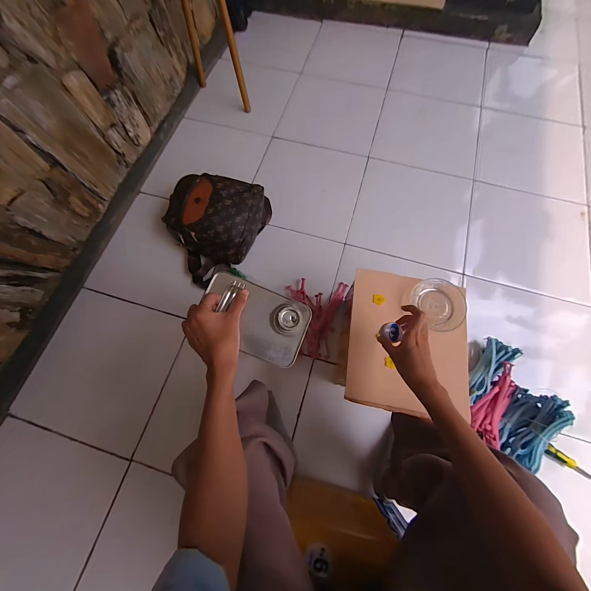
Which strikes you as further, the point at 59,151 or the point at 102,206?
the point at 102,206

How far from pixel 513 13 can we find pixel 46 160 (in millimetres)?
1776

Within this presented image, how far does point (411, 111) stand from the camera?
1.015 metres

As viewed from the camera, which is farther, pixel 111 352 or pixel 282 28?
pixel 282 28

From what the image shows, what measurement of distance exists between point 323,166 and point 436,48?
0.776 m

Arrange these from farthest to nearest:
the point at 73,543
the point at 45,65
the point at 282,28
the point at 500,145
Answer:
1. the point at 282,28
2. the point at 500,145
3. the point at 73,543
4. the point at 45,65

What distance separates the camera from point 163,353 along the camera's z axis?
3.675ft

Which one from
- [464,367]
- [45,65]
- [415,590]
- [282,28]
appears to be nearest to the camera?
[415,590]

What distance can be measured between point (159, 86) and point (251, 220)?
636 mm

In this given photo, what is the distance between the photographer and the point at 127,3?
0.738 meters

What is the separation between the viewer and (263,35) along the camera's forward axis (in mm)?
1292

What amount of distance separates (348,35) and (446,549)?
1.721 meters

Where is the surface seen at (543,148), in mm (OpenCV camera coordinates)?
(902, -536, 933)

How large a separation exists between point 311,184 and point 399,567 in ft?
3.232

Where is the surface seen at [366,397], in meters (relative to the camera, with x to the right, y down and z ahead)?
(0.134, 0.193, 0.486)

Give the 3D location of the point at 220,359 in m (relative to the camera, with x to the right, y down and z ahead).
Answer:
(-0.095, 0.081, 0.322)

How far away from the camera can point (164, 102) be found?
94.9cm

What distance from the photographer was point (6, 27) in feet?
1.762

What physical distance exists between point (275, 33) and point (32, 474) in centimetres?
205.7

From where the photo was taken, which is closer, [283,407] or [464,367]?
[464,367]

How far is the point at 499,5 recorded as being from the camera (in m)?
1.048

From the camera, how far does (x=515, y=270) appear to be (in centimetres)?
96.3

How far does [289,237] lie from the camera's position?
0.901 m
